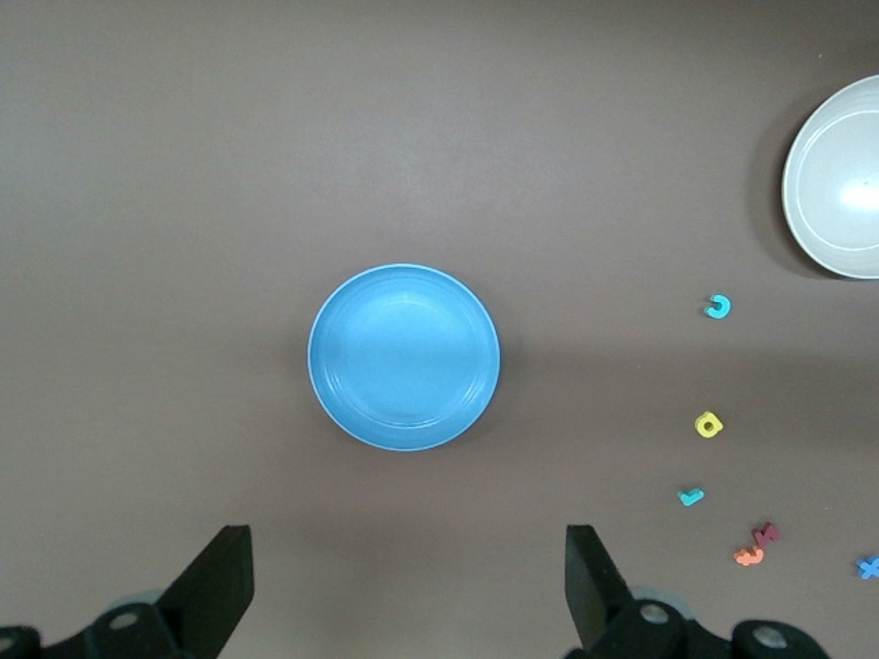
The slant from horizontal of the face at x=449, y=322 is 5°.
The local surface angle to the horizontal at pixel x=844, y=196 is 3°.
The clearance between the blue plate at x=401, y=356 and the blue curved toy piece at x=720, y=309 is 22.5 centimeters.
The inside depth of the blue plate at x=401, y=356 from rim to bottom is 1.9 centimeters.
